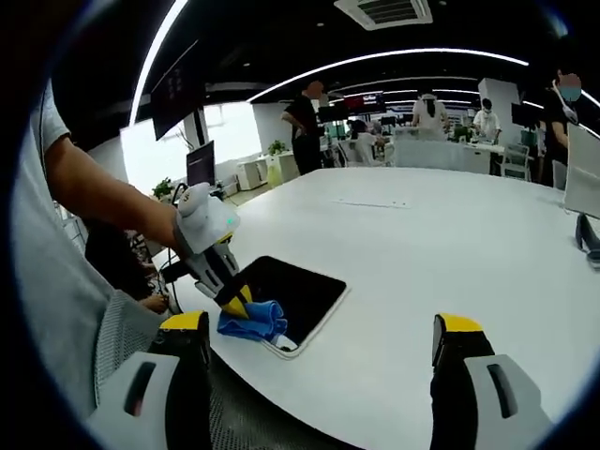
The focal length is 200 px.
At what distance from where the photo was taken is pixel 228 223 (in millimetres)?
220

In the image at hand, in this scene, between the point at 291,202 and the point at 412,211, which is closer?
the point at 412,211

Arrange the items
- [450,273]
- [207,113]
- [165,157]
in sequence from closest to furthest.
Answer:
[450,273], [165,157], [207,113]

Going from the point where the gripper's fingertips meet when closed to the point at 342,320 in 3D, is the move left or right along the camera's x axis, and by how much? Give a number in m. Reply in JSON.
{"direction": "right", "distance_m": 0.037}

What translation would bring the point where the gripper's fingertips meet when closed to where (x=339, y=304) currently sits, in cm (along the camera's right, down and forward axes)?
(3.7, 6.3, 16.0)

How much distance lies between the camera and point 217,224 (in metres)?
0.208

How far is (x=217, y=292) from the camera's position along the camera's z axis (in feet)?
0.789

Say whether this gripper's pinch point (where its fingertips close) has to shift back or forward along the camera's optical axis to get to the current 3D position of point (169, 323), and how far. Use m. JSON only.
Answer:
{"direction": "back", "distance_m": 0.048}

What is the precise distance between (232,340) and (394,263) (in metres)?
0.311

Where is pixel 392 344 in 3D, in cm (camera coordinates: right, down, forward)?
(10.6, 14.9, 20.3)

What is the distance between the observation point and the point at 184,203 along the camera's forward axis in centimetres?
18.6

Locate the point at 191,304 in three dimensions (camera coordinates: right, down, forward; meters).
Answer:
(-0.238, 0.156, 0.329)

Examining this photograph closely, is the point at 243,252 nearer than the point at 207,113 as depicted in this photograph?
Yes

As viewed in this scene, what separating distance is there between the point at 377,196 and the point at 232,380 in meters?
0.679

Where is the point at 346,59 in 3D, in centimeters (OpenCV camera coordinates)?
(77.2, -344.3, 289.9)

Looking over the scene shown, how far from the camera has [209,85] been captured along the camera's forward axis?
10.187ft

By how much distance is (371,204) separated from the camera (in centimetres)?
61.6

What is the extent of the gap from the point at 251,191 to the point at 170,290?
400.6 centimetres

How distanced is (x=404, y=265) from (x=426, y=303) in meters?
0.097

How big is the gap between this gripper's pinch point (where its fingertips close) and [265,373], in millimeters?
160

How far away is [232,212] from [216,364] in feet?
0.726

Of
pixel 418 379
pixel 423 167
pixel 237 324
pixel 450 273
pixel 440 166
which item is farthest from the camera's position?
pixel 423 167

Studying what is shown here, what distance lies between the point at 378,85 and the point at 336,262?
19.371 feet

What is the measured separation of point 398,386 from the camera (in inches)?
5.85

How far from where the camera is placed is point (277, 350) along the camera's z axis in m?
0.226

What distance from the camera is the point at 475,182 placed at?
0.659 meters

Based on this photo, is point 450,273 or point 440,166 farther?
point 440,166
